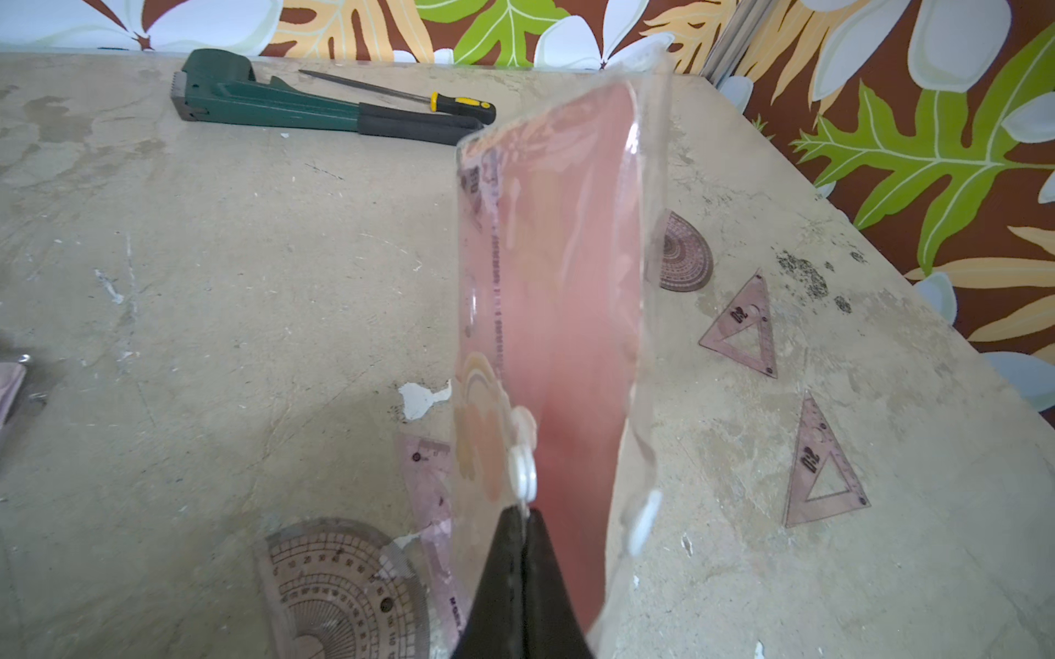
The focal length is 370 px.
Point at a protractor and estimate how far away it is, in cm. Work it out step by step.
Location: (342, 586)
Edge pixels: (263, 588), (422, 588)
Size in the image = 422 - 263 = 159 px
Physical size ≈ 6.5 cm
Distance = focal length * physical size / size in the image = 370 * 6.5 / 159 = 15.1 cm
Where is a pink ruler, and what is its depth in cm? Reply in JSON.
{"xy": [423, 454], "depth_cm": 19.7}
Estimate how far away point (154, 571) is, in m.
0.149
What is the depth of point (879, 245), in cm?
49.3
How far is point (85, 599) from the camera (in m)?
0.141
